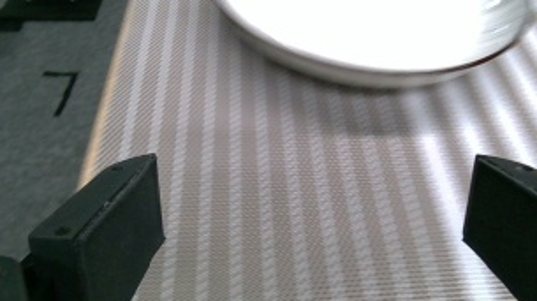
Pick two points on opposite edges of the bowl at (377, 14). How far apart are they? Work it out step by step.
Real size ≈ 15.8 cm
Edges: (226, 14), (534, 14)
Size in the image = 534 - 226 = 308 px
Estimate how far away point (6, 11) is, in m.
1.18
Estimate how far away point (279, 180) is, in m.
0.17
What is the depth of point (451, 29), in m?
0.23
